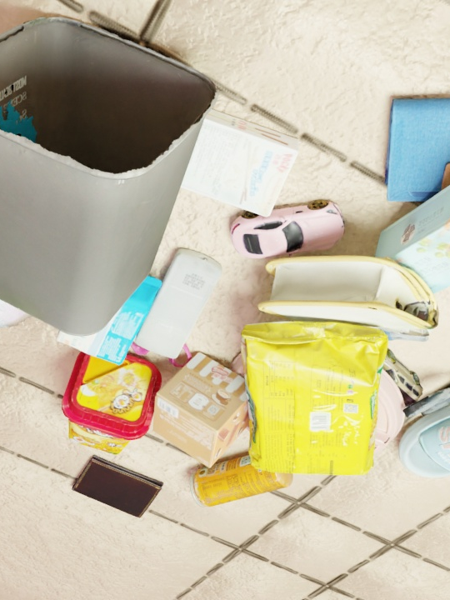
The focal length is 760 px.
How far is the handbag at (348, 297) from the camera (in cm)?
83.0
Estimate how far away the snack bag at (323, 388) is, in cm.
87.9
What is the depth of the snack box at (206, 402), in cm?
96.5
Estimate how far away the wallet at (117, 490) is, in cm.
120.8
